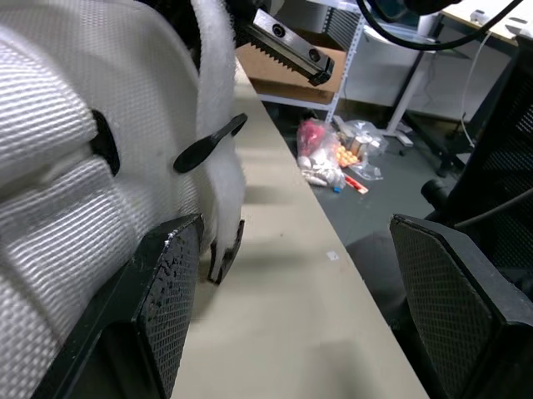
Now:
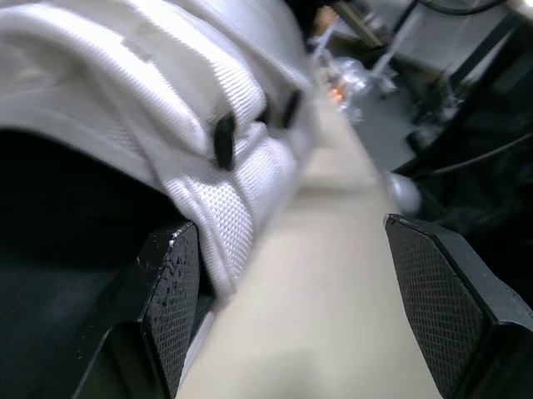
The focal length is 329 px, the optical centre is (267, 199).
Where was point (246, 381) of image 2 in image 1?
out of view
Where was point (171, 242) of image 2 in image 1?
on the gripper
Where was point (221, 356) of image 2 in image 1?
out of view
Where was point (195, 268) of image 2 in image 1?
on the gripper
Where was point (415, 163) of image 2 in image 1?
[436, 216]
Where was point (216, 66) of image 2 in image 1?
out of view
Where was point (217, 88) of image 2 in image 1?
out of view
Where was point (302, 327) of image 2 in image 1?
out of view
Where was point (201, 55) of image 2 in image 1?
out of view
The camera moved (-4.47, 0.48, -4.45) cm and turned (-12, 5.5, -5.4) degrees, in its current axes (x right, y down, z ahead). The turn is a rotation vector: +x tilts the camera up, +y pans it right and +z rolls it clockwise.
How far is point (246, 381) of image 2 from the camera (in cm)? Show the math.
Match in image 1: out of view, so can't triangulate
Depth ≈ 10.4 cm
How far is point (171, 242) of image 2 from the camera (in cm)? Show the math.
Match in image 1: it moves with the camera, so can't triangulate
Depth ≈ 7.5 cm
